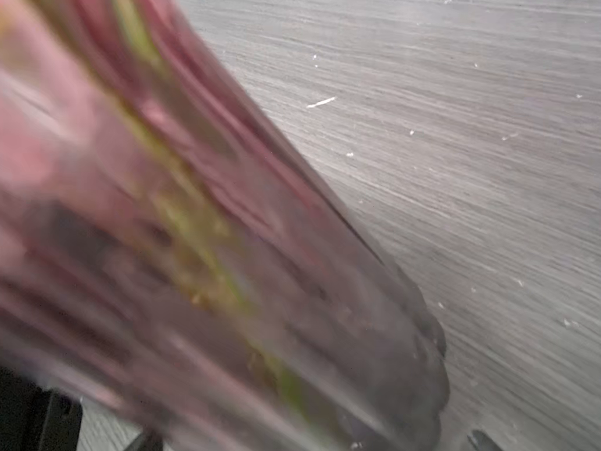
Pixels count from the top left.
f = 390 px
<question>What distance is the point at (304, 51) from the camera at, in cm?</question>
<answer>35.0 cm.</answer>
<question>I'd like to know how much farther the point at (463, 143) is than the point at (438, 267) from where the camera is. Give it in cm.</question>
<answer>3.1 cm.</answer>
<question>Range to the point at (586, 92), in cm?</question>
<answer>21.8 cm.</answer>
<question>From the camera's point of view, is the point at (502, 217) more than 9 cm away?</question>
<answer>Yes.</answer>
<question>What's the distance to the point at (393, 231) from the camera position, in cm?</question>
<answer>22.7 cm.</answer>
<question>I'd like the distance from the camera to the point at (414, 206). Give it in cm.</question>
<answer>22.9 cm.</answer>
